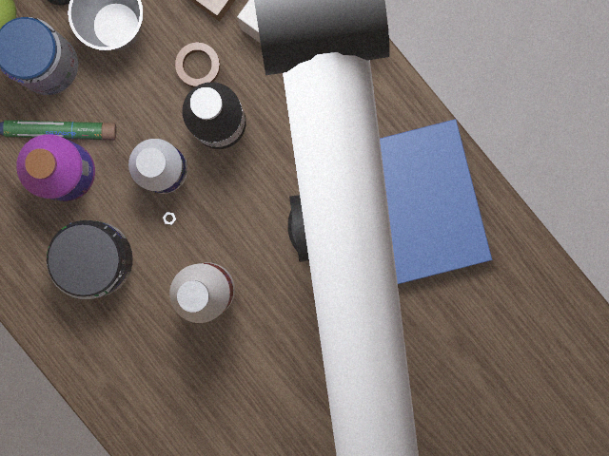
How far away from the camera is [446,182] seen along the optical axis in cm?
168.3

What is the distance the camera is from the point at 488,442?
5.617 ft

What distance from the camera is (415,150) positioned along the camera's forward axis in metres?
1.683

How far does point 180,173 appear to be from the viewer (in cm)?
163.1

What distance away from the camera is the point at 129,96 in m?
1.717

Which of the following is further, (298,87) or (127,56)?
(127,56)

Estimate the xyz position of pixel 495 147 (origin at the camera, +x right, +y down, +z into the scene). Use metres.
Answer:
(0.327, -0.138, 2.666)

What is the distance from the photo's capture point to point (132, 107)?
1.716 meters

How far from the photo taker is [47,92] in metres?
1.686

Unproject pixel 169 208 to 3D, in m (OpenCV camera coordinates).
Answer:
(-0.149, -0.022, 1.715)

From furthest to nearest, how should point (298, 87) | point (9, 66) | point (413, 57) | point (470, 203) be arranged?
point (413, 57)
point (470, 203)
point (9, 66)
point (298, 87)

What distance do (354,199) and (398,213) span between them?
789 mm

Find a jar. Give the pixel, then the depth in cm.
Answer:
(88, 259), 162.0 cm

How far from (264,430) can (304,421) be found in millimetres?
46

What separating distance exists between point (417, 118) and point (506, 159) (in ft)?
3.199

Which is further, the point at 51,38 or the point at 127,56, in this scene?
the point at 127,56

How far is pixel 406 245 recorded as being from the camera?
5.519 ft

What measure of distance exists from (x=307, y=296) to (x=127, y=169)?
0.244 m
